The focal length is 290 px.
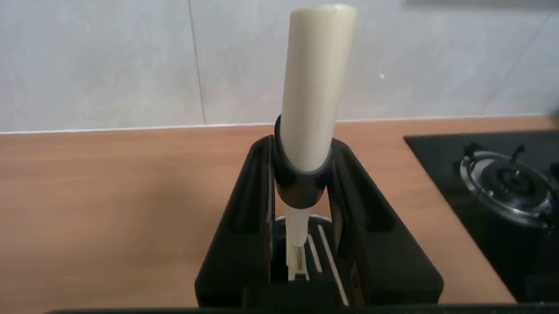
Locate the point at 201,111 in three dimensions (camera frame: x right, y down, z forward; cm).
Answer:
(-17.6, -11.3, 64.4)

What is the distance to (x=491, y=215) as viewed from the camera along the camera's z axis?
0.556 m

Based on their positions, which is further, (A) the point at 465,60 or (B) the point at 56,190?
(A) the point at 465,60

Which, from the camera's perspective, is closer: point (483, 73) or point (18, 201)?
point (18, 201)

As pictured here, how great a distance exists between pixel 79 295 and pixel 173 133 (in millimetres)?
345

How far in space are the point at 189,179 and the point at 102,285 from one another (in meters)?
0.221

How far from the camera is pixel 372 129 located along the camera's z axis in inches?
28.04

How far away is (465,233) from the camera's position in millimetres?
535

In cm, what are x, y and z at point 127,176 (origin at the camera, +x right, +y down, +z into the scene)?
(-28.8, 3.0, 53.7)

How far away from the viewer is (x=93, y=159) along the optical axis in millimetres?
552

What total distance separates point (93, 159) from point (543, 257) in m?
0.846

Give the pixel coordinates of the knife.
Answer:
(311,104)

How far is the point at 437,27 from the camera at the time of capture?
1.980ft

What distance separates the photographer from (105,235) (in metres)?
0.456

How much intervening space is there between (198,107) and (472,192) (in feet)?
2.015

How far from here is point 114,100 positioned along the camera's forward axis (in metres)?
0.590

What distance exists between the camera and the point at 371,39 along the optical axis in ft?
1.959

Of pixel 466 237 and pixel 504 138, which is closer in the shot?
pixel 466 237
